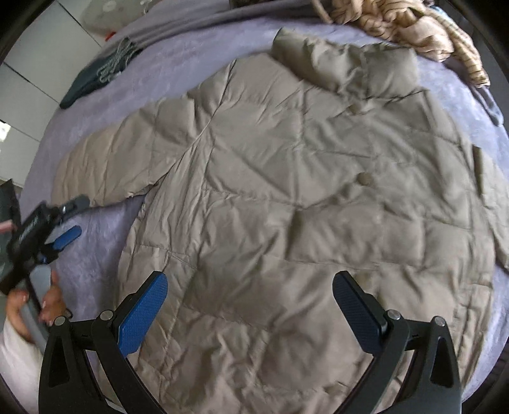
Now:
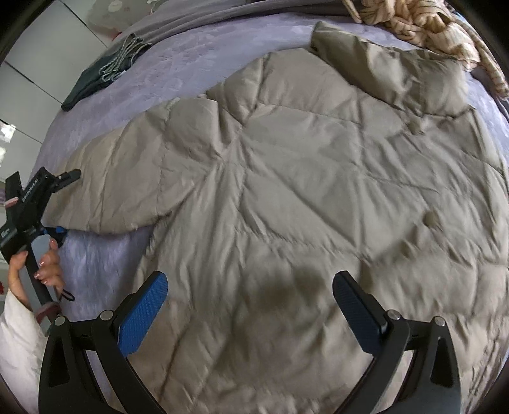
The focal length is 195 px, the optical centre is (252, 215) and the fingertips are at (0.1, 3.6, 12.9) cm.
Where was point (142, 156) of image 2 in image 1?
[137, 142]
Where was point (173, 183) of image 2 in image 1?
[160, 161]
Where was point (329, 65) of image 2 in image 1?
[283, 65]
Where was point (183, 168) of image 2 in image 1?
[168, 150]
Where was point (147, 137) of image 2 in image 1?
[140, 128]
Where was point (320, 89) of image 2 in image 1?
[271, 86]
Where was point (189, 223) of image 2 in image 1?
[170, 187]
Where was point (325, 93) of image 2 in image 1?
[275, 89]
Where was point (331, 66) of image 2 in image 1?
[285, 66]
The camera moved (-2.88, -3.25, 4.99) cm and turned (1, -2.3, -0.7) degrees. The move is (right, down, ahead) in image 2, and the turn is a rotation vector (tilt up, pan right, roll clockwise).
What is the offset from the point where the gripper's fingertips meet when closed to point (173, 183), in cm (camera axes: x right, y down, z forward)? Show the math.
Match in image 1: (160, 161)
Lens distortion: too large to triangulate
Estimated depth ≈ 15.1 cm
Right of the camera ≈ -6.6 cm
Down from the camera ≈ -2.6 cm
From the fingertips = (right, down, depth) - fingertips = (-6.6, -2.6, 15.1) - (0.1, 3.6, 12.9) = (-6.7, -6.2, 2.2) cm
Is that point where the fingertips would close? no
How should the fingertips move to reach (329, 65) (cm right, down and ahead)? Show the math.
Match in image 1: (283, 65)
Lens distortion: too large to triangulate
Estimated depth ≈ 15.7 cm
Right of the camera ≈ 8.6 cm
Down from the camera ≈ -16.7 cm
From the fingertips = (right, down, depth) - fingertips = (8.6, -16.7, 15.7) - (0.1, 3.6, 12.9) = (8.5, -20.3, 2.8) cm
Is that point where the fingertips would close? no
